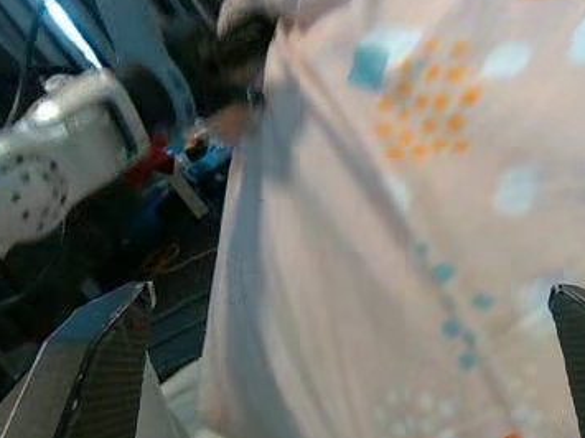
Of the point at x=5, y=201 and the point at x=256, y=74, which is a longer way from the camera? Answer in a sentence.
From the camera's viewpoint, the farther of the point at x=5, y=201 and the point at x=256, y=74 is the point at x=256, y=74.
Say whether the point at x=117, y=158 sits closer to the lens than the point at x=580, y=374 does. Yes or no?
No
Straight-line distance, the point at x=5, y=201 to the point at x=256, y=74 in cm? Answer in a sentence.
The distance separating the point at x=5, y=201 and the point at x=256, y=74 is roughly 16.3 centimetres.
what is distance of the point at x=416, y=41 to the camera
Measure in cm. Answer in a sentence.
The point at x=416, y=41 lies at roughly 30.4 centimetres from the camera.
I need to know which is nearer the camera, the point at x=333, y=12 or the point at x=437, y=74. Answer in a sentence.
Of the point at x=333, y=12 and the point at x=437, y=74, the one in front from the camera's view is the point at x=437, y=74.
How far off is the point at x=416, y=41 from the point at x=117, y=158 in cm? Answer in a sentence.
Measured point to point, the point at x=117, y=158 and the point at x=416, y=41 are 17.8 centimetres apart.
